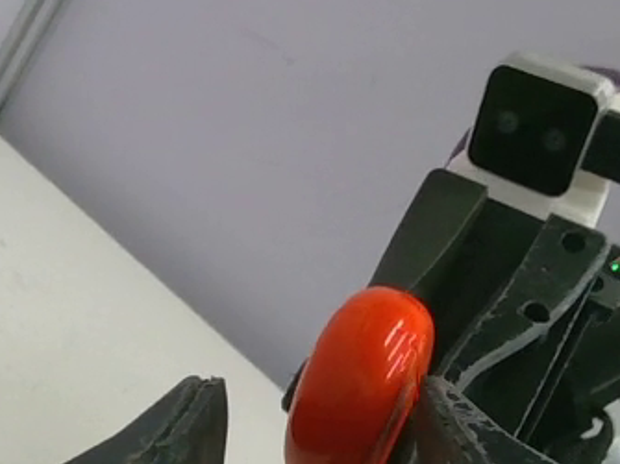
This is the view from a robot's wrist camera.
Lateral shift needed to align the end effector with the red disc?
right 0.9 cm

